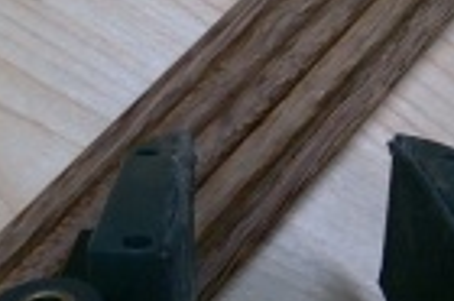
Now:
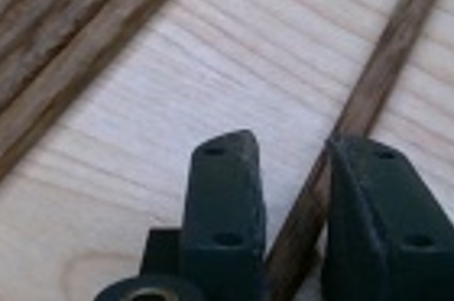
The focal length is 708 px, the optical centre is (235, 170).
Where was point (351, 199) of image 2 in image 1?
on the gripper
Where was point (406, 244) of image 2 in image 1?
on the gripper
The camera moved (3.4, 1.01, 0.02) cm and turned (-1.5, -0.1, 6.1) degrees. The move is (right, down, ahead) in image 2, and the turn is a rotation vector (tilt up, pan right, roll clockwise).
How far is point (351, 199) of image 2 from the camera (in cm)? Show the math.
In image 1: it moves with the camera, so can't triangulate
Depth by eye ≈ 8.4 cm
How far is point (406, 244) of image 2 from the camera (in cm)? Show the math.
In image 1: it moves with the camera, so can't triangulate
Depth by eye ≈ 7.3 cm
